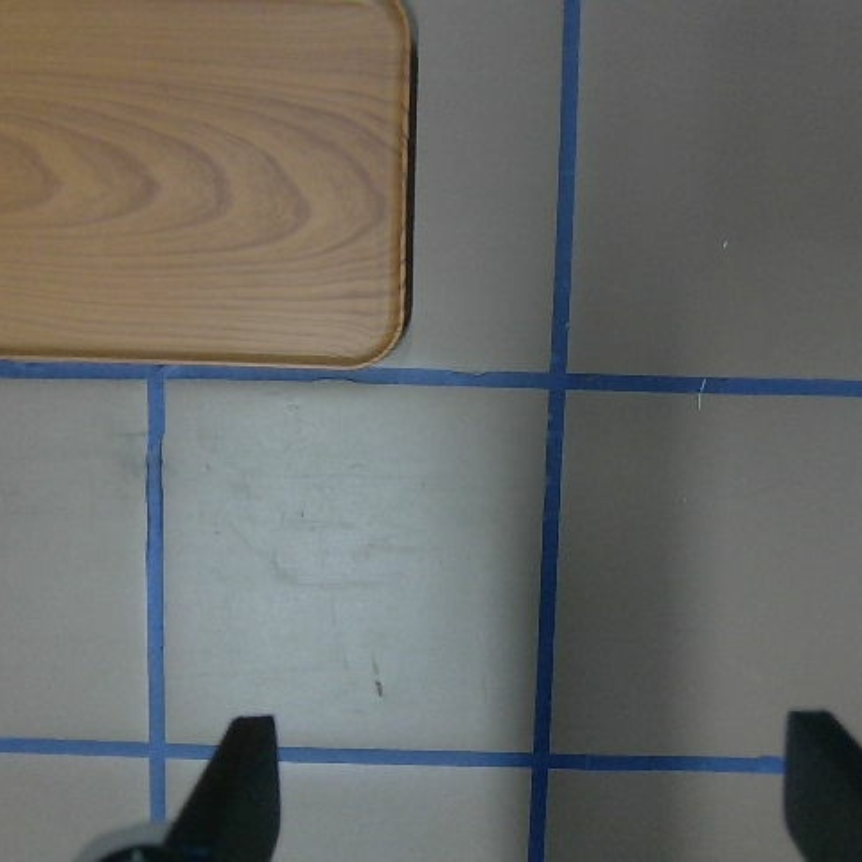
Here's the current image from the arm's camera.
### Relative to the gripper, how far over to the left or right is the tray seen at (130, 180)? Roughly is fine.
Left: 8 inches.

### Given the gripper's current pointing direction, how far ahead of the fingertips is the tray seen at (130, 180)? Roughly is fine.
Roughly 14 inches.

### The tray seen at (130, 180): how far above or below the gripper axis, as the wrist camera sees it? Roughly is fine.
Up: 7 inches.

